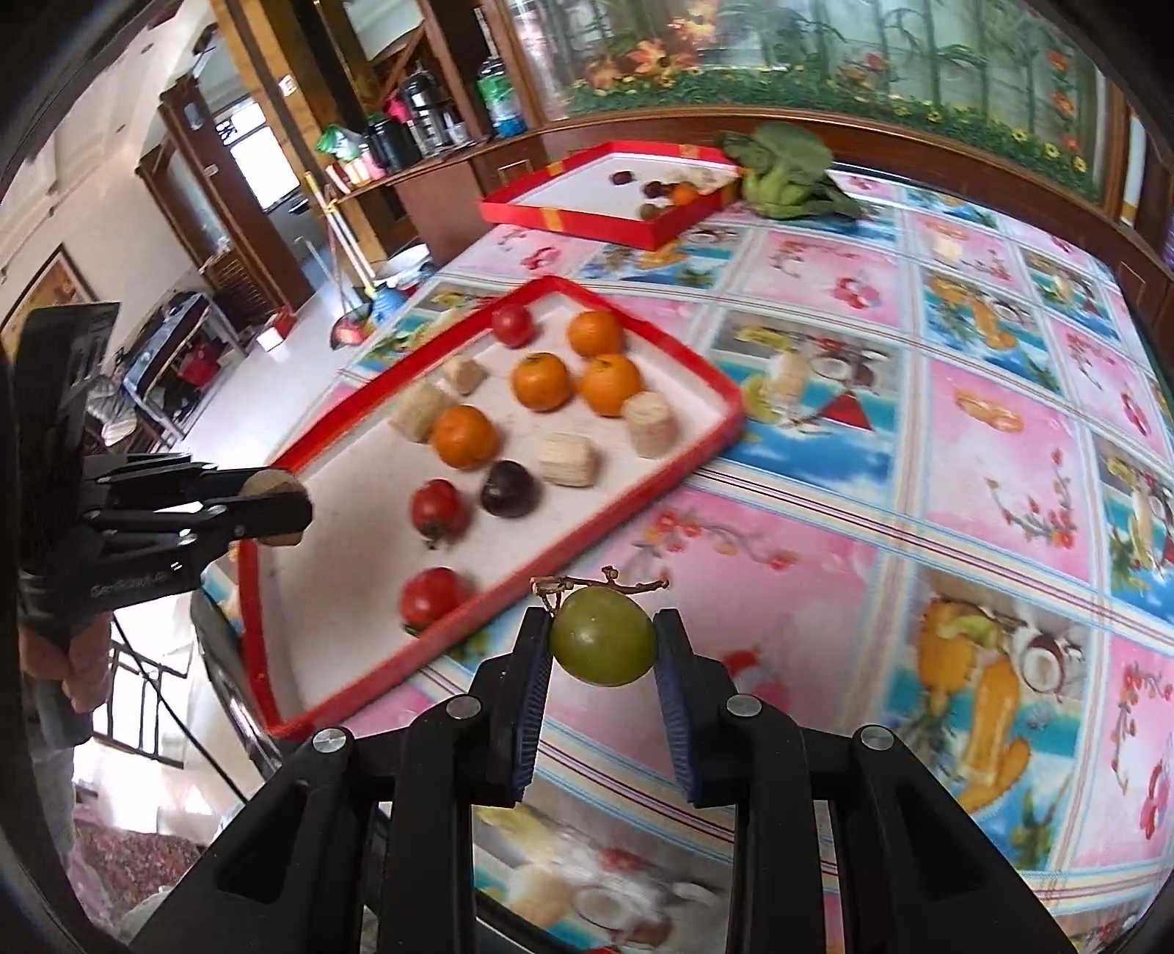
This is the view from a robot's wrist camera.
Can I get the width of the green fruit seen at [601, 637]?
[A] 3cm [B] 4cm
A
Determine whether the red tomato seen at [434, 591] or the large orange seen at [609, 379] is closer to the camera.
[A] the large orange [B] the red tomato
B
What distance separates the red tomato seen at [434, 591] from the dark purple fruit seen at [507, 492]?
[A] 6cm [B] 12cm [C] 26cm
A
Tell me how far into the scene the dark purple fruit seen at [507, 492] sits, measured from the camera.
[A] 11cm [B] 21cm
B
